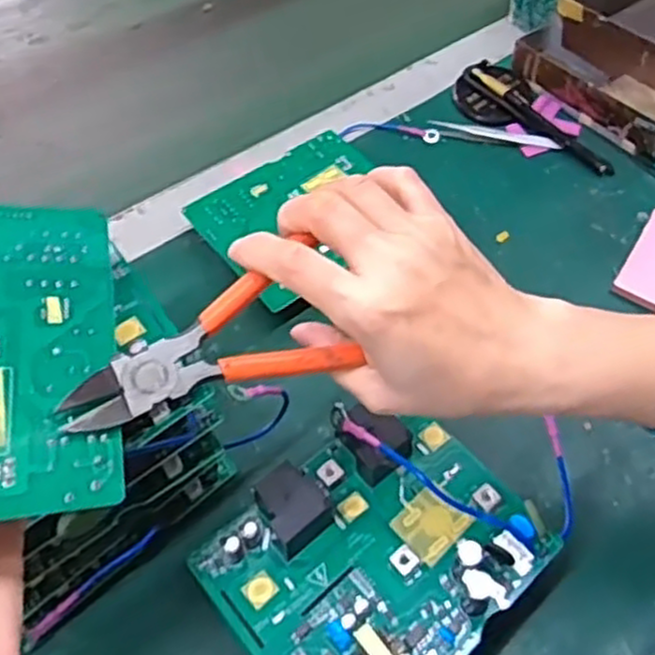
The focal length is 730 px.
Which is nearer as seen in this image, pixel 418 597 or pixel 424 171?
pixel 418 597

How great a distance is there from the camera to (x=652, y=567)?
0.390 metres

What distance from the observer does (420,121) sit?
1.936ft

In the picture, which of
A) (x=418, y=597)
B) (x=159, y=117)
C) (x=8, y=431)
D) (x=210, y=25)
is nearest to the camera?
(x=8, y=431)

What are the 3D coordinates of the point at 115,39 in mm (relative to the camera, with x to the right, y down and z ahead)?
(-200, -277, 700)

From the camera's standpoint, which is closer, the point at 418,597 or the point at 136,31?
the point at 418,597

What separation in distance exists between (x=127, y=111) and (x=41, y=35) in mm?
160

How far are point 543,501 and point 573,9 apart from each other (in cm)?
40.6

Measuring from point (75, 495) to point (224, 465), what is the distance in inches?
7.25

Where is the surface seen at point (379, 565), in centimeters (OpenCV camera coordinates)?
(2.6, 10.5, 35.1)

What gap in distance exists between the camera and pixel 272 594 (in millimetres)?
348

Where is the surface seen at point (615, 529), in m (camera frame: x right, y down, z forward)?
(0.159, 0.110, 0.402)

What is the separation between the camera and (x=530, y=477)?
1.386 ft

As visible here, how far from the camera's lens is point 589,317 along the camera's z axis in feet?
0.940

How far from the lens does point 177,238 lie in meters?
0.539

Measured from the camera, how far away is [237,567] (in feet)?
1.174

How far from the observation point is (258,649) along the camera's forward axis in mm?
337

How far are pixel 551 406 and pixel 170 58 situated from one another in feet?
1.743

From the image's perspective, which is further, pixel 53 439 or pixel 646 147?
pixel 646 147

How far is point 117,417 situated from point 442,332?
0.116 meters

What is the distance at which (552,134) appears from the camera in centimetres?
56.2

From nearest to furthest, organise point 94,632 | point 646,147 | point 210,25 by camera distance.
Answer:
point 94,632
point 646,147
point 210,25

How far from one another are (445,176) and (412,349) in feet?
1.058
